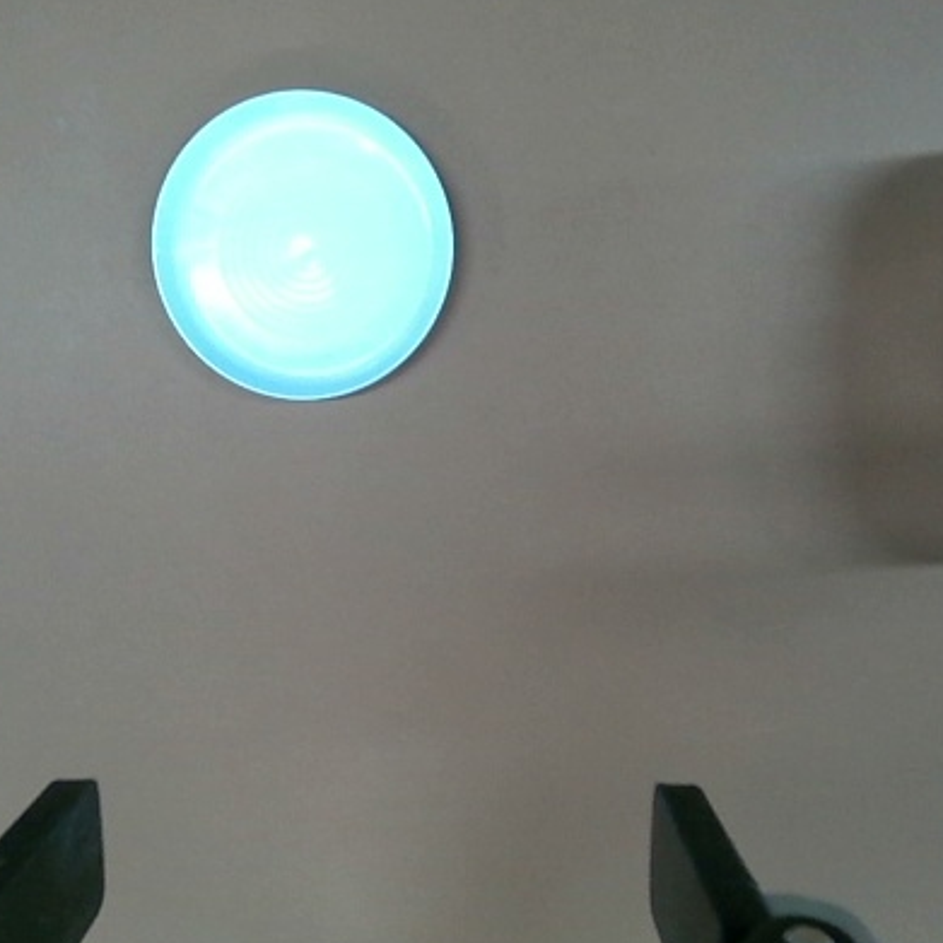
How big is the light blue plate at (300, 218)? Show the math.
Physical span: about 18.6 cm
Edges: (302, 90), (302, 399)
Span in pixels = 399 - 90 = 309 px
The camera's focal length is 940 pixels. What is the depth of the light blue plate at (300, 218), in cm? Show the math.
Distance from the camera = focal length * physical span / span in pixels = 940 * 18.6 / 309 = 56.6 cm
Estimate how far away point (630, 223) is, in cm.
58.1
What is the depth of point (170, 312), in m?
0.57
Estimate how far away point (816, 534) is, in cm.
60.6
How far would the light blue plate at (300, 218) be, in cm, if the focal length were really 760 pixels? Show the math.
Distance from the camera = focal length * physical span / span in pixels = 760 * 18.6 / 309 = 45.7 cm
